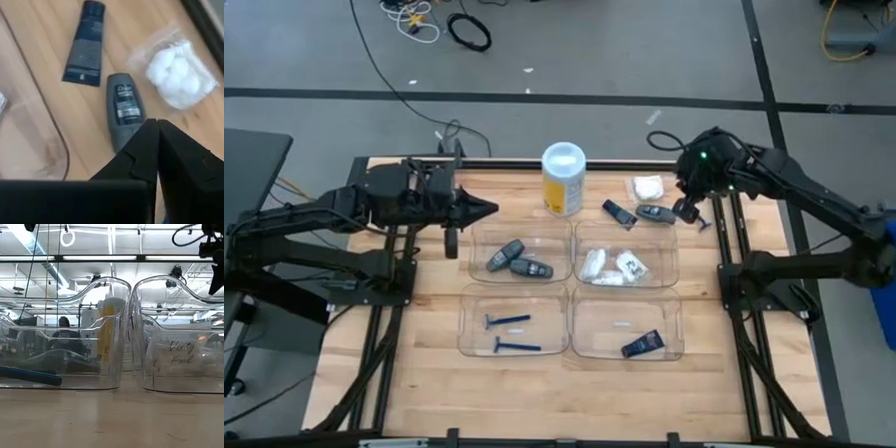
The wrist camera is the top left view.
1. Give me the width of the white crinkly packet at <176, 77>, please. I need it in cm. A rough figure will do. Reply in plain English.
A gripper closing on the white crinkly packet at <176, 77> needs an opening of about 7 cm.
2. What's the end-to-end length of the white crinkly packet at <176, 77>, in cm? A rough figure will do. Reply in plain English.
The longest side of the white crinkly packet at <176, 77> is approximately 11 cm.
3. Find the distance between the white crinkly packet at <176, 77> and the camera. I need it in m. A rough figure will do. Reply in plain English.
The camera is separated from the white crinkly packet at <176, 77> by 0.34 m.
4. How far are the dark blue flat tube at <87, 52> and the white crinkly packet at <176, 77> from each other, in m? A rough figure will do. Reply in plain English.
In the real scene, the dark blue flat tube at <87, 52> and the white crinkly packet at <176, 77> are separated by 0.12 m, point to point.
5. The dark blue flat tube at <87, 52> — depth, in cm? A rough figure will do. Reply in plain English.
The z-distance from the camera to the dark blue flat tube at <87, 52> is 32 cm.
